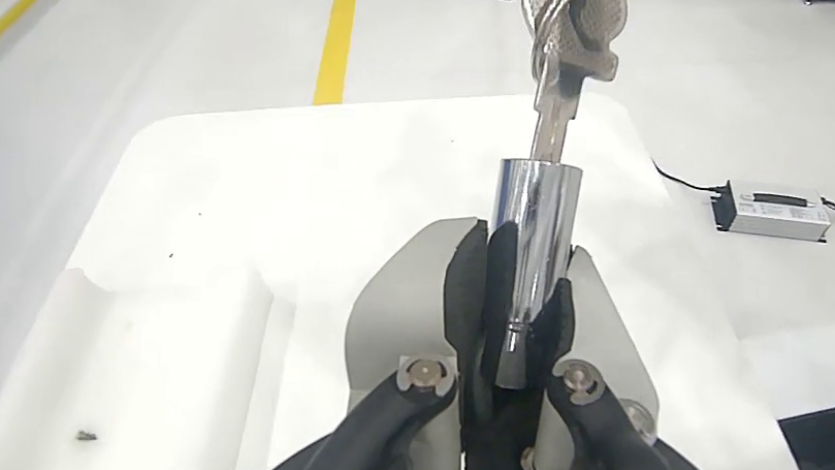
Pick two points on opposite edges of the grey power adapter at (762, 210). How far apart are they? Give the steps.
Real span ≈ 29.3 cm
Opposite edges: (712, 204), (829, 219)
Span in pixels = √((829 - 712)² + (219 - 204)²) = 118 px
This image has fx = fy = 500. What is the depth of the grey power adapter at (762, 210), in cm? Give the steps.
Distance = focal length × real span / span in pixels = 500 × 29.3 / 118 = 124.2 cm
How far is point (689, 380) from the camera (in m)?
0.386
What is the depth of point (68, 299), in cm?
38.0
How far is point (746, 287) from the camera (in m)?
1.201
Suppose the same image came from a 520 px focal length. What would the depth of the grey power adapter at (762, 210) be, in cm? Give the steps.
Distance = focal length × real span / span in pixels = 520 × 29.3 / 118 = 129.1 cm
